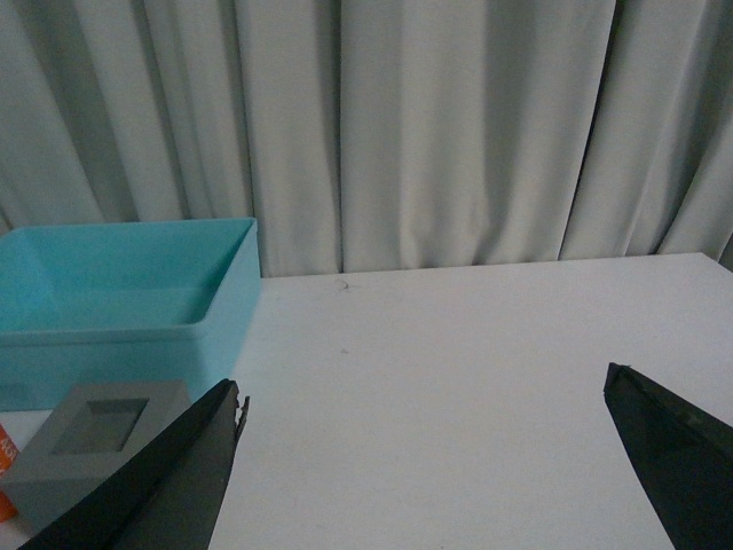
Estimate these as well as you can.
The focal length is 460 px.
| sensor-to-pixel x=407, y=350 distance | 51.9 centimeters |
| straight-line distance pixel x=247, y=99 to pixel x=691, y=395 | 56.0 centimeters |
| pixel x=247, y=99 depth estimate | 51.3 centimeters |
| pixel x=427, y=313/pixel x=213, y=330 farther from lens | pixel x=427, y=313 |
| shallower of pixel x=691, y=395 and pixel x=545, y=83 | pixel x=691, y=395 |
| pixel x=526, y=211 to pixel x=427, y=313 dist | 20.4 centimeters |
